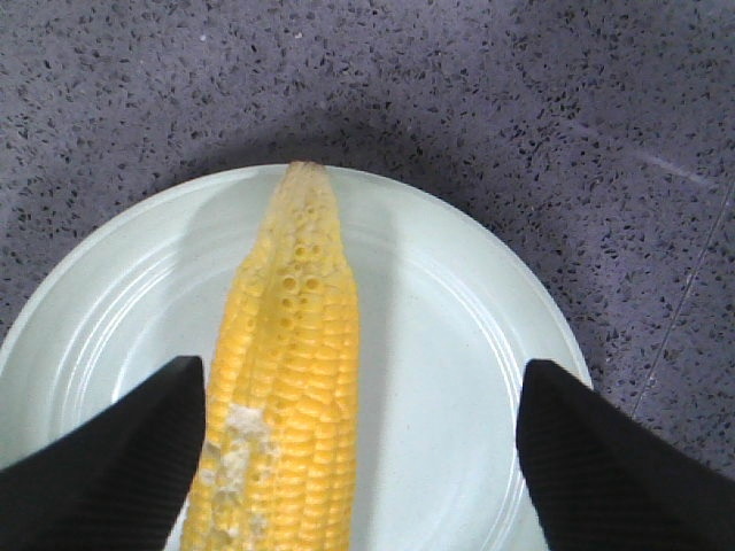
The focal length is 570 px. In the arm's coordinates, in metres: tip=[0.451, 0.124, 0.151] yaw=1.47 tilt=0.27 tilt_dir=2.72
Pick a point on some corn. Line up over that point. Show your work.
Corn: at (293, 346)
Spot straight below the gripper: (357, 357)
Offset right in the image ≈ -0.016 m
Offset up in the image ≈ 0.003 m
Image right, in the arm's axes = (cos(yaw), sin(yaw)) = (cos(1.47), sin(1.47)) = (0.101, 0.995)
Image up, in the arm's axes = (-sin(yaw), cos(yaw)) = (-0.995, 0.101)
Move = offset right × image right + offset up × image up = -0.016 × (0.101, 0.995) + 0.003 × (-0.995, 0.101) = (-0.005, -0.016) m
Target = tip + move = (0.451, 0.124) + (-0.005, -0.016) = (0.446, 0.108) m
Length of the move = √((-0.005)² + (-0.016)²) = 0.017 m
Lined up to begin with (within 0.02 m)? 0.017 < 0.02, so yes
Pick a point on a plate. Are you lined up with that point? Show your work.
Plate: at (459, 346)
Spot straight below the gripper: (357, 357)
Offset right in the image ≈ 0.038 m
Offset up in the image ≈ -0.007 m
Image right, in the arm's axes = (cos(yaw), sin(yaw)) = (cos(1.47), sin(1.47)) = (0.101, 0.995)
Image up, in the arm's axes = (-sin(yaw), cos(yaw)) = (-0.995, 0.101)
Move = offset right × image right + offset up × image up = 0.038 × (0.101, 0.995) + (-0.007) × (-0.995, 0.101) = (0.011, 0.037) m
Target = tip + move = (0.451, 0.124) + (0.011, 0.037) = (0.462, 0.161) m
Length of the move = √(0.011² + 0.037²) = 0.039 m
Lined up (within 0.02 m)? 0.039 ≥ 0.02, so no
